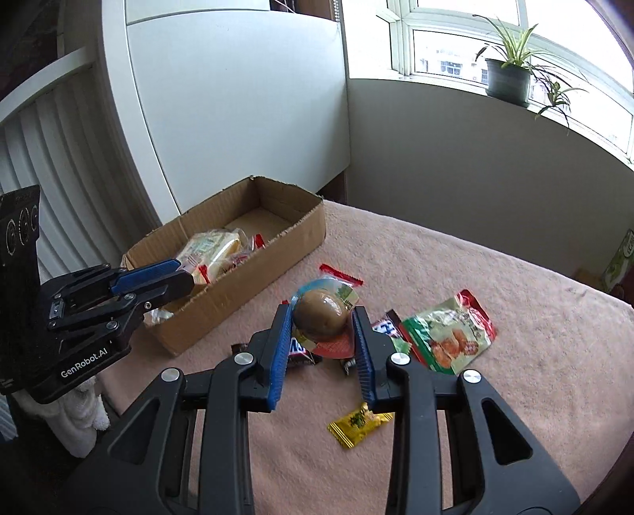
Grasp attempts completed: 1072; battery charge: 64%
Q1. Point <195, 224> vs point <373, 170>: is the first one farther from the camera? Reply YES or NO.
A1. NO

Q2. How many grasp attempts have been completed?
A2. A total of 1072 grasp attempts have been completed.

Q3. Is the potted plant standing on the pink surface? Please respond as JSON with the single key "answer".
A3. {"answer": "no"}

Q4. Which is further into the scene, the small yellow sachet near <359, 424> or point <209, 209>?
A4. point <209, 209>

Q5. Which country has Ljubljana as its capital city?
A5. Ljubljana is the capital city of Slovenia.

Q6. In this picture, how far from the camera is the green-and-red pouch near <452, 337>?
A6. 20.4 centimeters

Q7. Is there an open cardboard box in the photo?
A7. Yes, an open cardboard box is visible.

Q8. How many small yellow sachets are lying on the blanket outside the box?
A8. One yellow sachet

